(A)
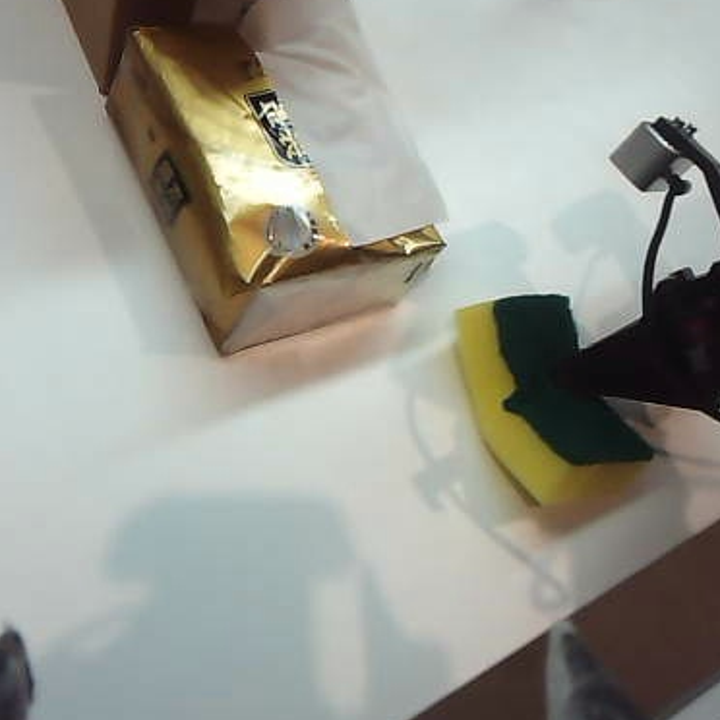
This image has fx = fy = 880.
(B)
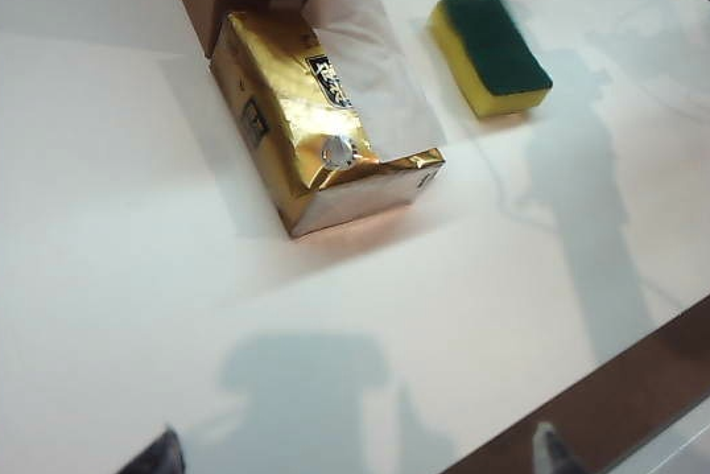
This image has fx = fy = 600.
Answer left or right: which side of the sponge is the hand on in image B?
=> Left.
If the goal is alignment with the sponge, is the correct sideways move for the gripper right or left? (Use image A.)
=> Right.
